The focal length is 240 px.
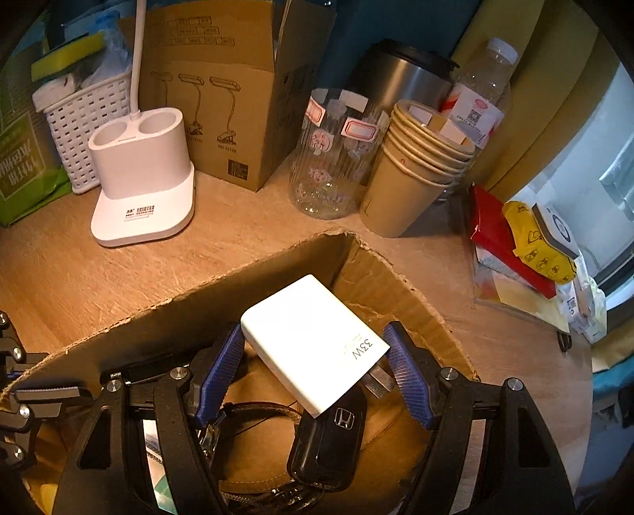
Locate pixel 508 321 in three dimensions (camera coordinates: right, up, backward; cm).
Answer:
(22.6, -7.2, -20.8)

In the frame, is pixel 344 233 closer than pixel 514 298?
Yes

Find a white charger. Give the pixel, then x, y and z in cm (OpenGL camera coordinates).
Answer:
(301, 329), at (-0.5, -3.0, -10.3)

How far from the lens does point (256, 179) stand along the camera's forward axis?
21.2 centimetres

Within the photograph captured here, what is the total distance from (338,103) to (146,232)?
187 millimetres

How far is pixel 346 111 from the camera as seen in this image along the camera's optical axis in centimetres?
17.5

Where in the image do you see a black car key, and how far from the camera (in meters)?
(329, 448), 0.091 meters

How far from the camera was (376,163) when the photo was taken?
7.29 inches

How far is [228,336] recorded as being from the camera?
10.1 centimetres

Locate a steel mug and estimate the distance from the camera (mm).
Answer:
(400, 83), 165 mm

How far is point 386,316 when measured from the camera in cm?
14.0

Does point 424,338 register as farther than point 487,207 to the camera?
No

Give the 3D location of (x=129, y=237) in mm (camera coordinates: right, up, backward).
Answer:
(-149, 17, -156)

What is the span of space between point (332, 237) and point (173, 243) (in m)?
0.133

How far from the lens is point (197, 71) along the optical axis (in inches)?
5.24

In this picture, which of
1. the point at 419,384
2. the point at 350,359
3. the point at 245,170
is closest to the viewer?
the point at 419,384

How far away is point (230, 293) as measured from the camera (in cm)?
10.9

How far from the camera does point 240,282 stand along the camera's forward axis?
0.108 m

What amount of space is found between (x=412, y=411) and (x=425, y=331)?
56 millimetres

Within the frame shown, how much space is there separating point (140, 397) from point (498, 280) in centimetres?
33.6
